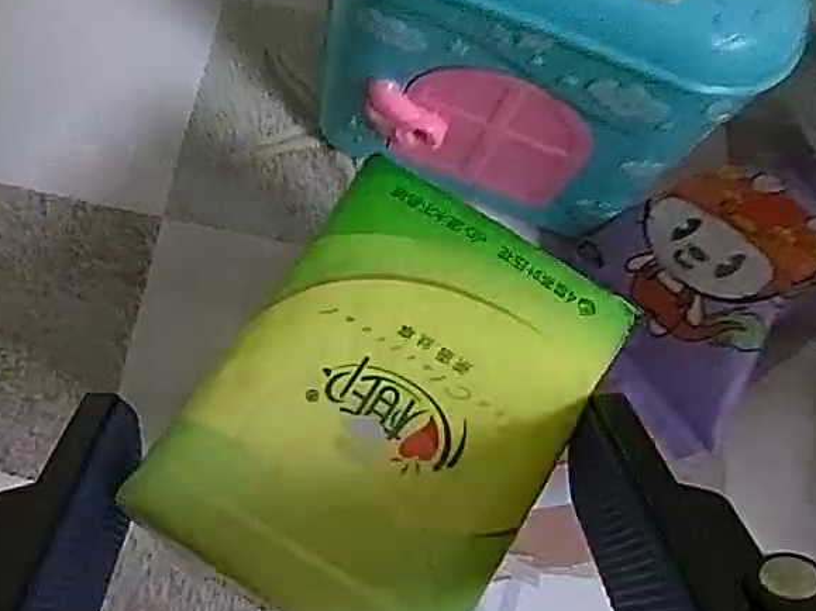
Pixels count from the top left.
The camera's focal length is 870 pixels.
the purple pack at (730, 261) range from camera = 6 inches
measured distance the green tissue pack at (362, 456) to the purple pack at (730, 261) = 4 inches
